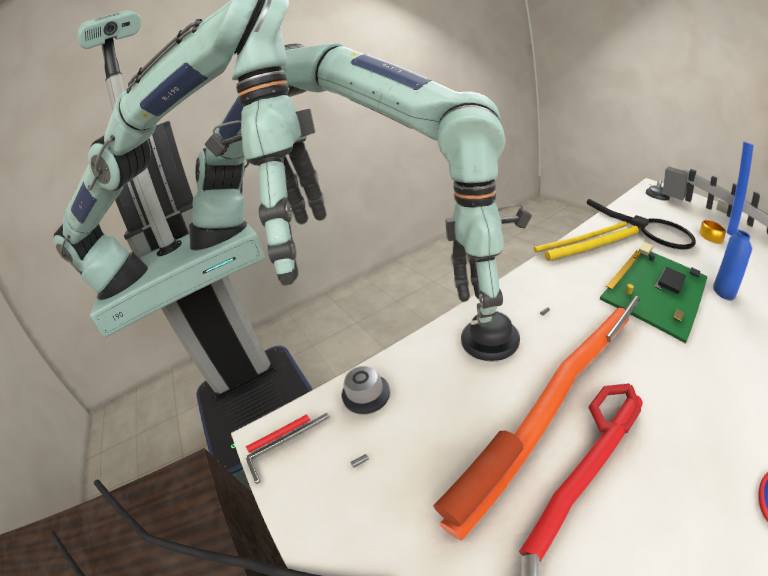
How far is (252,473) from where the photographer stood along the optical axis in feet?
1.33

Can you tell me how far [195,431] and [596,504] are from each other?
1704 millimetres

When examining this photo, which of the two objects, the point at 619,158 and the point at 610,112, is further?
the point at 619,158

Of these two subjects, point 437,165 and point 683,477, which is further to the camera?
point 437,165

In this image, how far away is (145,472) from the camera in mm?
1158

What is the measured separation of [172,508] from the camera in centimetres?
40.1

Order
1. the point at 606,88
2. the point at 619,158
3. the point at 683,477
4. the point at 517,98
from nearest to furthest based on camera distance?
the point at 683,477, the point at 606,88, the point at 619,158, the point at 517,98

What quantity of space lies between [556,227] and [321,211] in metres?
2.67

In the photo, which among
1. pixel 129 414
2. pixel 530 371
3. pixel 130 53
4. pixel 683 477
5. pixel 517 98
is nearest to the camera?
pixel 683 477

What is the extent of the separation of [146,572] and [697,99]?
11.596 ft

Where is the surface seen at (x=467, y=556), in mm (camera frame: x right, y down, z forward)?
(96, 308, 282)

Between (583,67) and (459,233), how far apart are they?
9.883ft

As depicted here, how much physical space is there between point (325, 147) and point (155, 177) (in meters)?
1.22

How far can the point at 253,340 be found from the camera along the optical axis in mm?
1234

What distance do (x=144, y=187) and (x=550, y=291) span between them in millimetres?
1076

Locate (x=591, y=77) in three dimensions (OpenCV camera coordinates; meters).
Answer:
(1.834, -1.861, 2.088)

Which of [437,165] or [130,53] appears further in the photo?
[437,165]

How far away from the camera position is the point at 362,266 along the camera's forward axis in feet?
7.78

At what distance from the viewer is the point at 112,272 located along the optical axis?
645 millimetres

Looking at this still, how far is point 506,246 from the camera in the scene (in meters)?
2.43

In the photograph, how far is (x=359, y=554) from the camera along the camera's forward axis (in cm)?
30.3

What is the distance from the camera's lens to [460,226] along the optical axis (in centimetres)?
44.3

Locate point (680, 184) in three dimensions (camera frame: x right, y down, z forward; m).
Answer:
(1.180, -0.412, 0.889)
